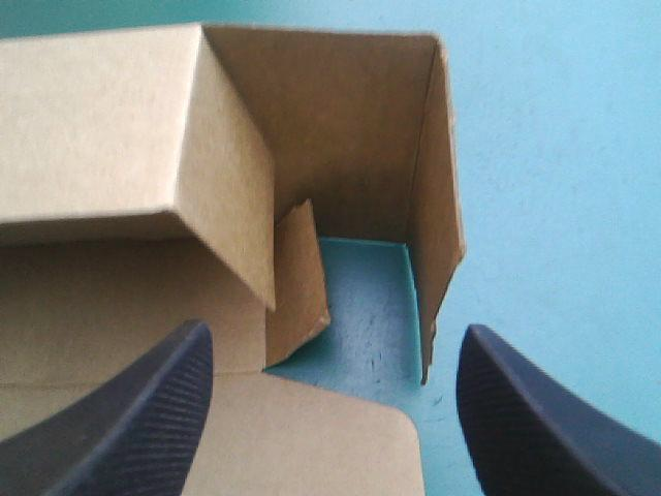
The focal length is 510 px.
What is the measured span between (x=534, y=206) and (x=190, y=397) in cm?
33.4

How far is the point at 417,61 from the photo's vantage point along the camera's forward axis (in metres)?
0.250

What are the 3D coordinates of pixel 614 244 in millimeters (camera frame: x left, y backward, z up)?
(-202, -366, -15)

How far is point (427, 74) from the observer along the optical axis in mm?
256

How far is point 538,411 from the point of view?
0.269 feet

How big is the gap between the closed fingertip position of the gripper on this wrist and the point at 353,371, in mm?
225

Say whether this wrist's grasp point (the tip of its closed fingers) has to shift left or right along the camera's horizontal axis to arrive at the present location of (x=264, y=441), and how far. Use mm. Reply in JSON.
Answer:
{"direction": "left", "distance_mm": 41}

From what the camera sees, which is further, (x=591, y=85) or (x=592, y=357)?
(x=591, y=85)

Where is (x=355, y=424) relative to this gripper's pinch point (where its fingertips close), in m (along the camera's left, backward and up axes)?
(-0.015, -0.200, -0.094)

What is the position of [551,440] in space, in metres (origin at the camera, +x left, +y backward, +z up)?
(-0.033, -0.076, -0.032)

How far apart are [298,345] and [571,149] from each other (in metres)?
0.261

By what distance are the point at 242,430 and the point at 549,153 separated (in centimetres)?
30.2

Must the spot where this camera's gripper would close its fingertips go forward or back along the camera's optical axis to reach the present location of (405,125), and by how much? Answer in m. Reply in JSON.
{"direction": "forward", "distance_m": 0.163}

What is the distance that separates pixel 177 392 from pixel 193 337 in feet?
0.040

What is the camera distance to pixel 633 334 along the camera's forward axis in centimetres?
33.9

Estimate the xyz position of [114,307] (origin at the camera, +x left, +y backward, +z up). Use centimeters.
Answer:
(15.2, -36.2, -5.9)

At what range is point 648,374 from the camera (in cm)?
32.9

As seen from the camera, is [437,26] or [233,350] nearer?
[233,350]

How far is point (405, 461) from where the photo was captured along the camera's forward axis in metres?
0.312

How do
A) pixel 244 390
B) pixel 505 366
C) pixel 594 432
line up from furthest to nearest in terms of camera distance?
pixel 244 390 > pixel 505 366 > pixel 594 432

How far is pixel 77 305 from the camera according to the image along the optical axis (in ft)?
1.195

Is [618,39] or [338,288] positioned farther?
[618,39]

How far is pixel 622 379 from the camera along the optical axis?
0.328 m

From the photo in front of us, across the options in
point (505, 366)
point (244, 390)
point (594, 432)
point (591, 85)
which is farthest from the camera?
point (591, 85)

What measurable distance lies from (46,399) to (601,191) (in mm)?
415

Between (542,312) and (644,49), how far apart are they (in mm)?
258

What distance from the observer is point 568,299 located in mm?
351
